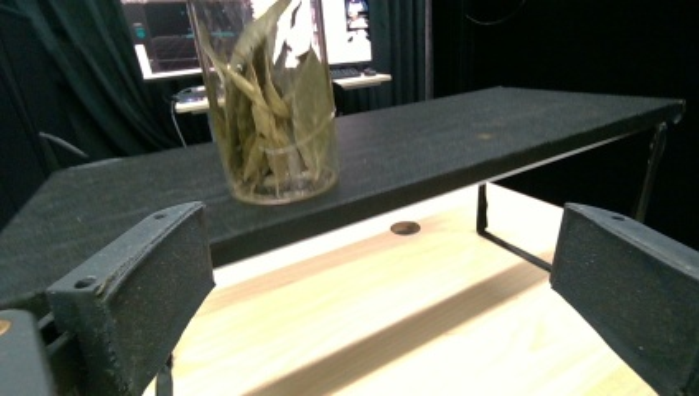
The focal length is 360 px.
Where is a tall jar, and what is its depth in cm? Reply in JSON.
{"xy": [261, 45], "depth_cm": 15.6}
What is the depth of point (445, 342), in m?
0.366
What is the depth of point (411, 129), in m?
0.304
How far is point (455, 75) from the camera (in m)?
1.525
